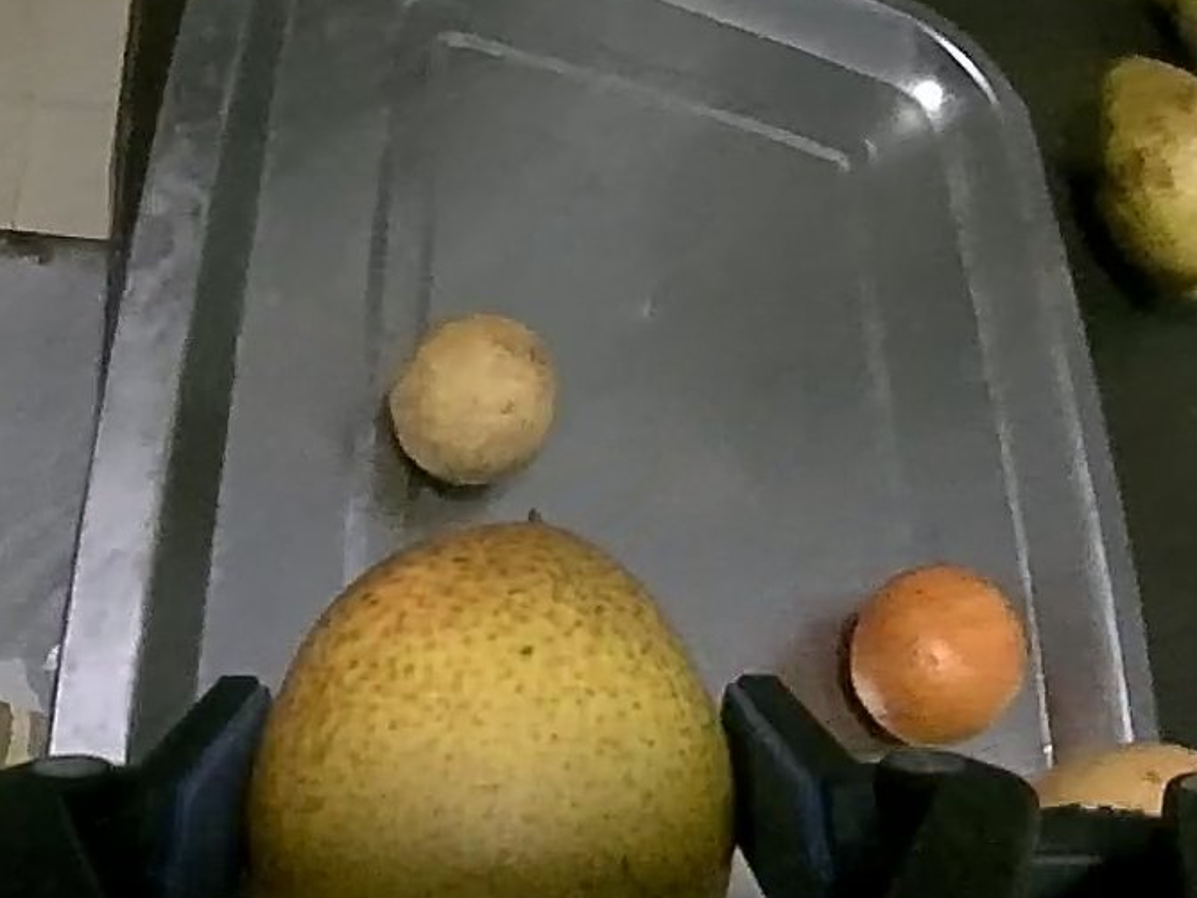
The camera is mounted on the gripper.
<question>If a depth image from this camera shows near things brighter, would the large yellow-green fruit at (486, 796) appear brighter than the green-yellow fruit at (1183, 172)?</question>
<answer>Yes.</answer>
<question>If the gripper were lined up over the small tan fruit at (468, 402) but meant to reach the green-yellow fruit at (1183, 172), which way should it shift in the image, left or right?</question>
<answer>Right.</answer>
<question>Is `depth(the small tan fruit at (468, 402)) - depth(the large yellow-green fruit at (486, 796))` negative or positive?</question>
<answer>Positive.</answer>
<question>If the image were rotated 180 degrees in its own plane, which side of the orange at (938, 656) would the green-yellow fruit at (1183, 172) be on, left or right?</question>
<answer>Left.</answer>
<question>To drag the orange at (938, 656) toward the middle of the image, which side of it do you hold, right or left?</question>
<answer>Left.</answer>
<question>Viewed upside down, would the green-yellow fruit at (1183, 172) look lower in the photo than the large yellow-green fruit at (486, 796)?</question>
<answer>Yes.</answer>
